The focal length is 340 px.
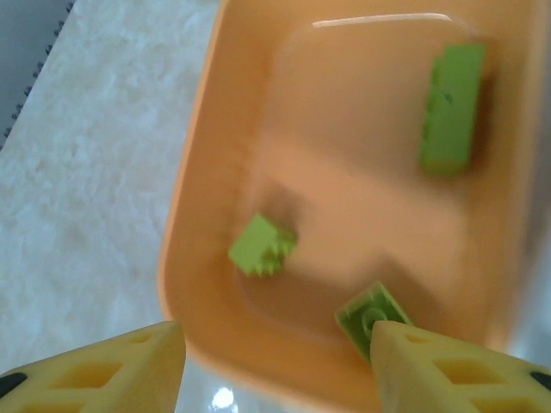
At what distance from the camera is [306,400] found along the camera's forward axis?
0.474 feet

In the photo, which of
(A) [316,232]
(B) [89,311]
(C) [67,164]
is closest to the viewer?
(A) [316,232]

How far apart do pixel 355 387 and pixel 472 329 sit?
58 millimetres

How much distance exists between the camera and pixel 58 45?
0.364 meters

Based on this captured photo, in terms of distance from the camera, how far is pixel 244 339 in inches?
7.63

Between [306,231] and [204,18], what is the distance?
21.0 cm

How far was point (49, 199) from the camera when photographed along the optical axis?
12.87 inches

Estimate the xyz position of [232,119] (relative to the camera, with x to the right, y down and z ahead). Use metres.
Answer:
(-0.028, -0.059, 0.220)

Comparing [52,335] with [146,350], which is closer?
[146,350]

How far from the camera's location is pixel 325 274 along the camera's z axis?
8.38 inches

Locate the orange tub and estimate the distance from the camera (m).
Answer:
(207, 172), 0.205 m

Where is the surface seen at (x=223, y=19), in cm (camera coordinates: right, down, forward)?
(-3.1, -11.3, 19.8)

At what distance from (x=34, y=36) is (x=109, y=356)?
490mm

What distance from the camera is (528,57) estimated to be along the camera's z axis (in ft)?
0.449

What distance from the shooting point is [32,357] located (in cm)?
29.9

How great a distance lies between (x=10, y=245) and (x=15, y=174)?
0.250 feet

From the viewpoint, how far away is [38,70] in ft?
1.402

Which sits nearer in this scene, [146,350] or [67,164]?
[146,350]
